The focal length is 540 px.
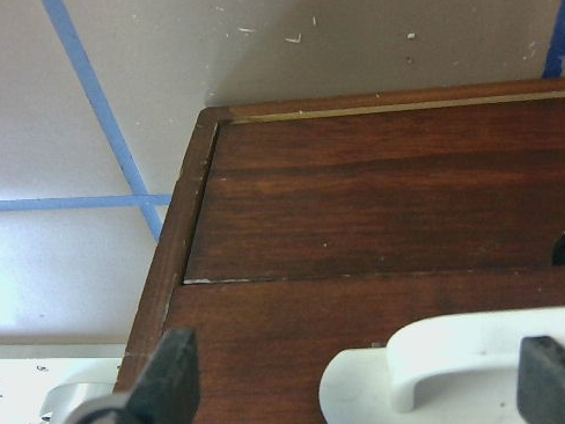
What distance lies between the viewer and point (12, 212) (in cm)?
37.7

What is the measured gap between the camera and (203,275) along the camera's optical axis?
21.7cm

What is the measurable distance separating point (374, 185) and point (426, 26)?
82mm

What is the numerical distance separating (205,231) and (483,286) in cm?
11.4

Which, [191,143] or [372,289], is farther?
[191,143]

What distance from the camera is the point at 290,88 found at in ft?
0.93

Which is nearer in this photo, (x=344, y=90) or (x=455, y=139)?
(x=455, y=139)

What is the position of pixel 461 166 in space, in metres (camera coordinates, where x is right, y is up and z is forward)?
(0.079, 0.020, 0.236)

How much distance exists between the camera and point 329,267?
209 millimetres

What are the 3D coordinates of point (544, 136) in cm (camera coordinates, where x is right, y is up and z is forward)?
(12.0, 3.5, 24.1)

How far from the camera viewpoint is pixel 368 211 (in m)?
0.23

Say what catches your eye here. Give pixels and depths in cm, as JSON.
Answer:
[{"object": "handle", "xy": [496, 380], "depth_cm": 15.4}]

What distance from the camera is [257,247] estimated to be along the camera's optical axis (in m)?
0.22

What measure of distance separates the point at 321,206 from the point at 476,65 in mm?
111

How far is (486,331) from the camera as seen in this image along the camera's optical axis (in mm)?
147

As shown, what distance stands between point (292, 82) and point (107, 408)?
0.21m

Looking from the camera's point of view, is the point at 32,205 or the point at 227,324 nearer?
the point at 227,324

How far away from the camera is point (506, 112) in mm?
254
